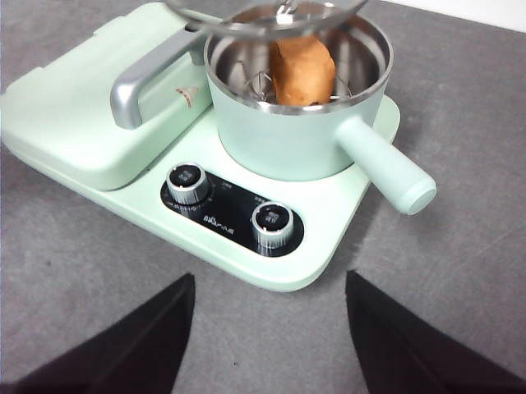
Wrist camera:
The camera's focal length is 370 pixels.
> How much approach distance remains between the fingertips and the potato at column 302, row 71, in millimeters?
approximately 215 mm
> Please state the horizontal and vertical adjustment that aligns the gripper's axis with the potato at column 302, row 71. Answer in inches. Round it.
1 in right, 2 in up
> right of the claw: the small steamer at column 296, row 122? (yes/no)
yes
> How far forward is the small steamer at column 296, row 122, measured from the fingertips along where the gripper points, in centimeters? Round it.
approximately 18 cm
